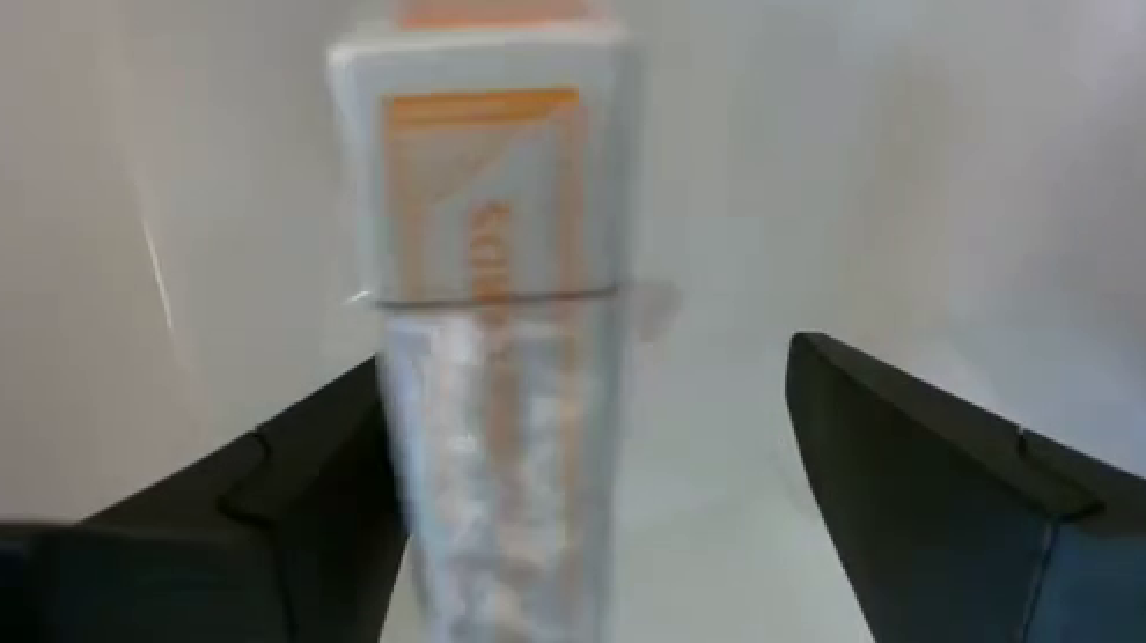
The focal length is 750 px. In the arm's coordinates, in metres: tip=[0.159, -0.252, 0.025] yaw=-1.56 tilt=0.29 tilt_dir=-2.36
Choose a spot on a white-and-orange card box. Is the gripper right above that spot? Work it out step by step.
White-and-orange card box: at (489, 250)
Spot straight below the gripper: (567, 246)
Gap right in the image ≈ -0.020 m
Gap up in the image ≈ 0.035 m
Image right, in the arm's axes = (cos(yaw), sin(yaw)) = (cos(-1.56), sin(-1.56)) = (0.011, -1.000)
Image up, in the arm's axes = (-sin(yaw), cos(yaw)) = (1.000, 0.011)
Move = gap right × image right + gap up × image up = -0.020 × (0.011, -1.000) + 0.035 × (1.000, 0.011) = (0.035, 0.020) m
New position = tip + move = (0.159, -0.252) + (0.035, 0.020) = (0.194, -0.232) m
Length of the move = √(0.035² + 0.020²) = 0.040 m
Lined up (within 0.02 m)? 0.040 ≥ 0.02, so no
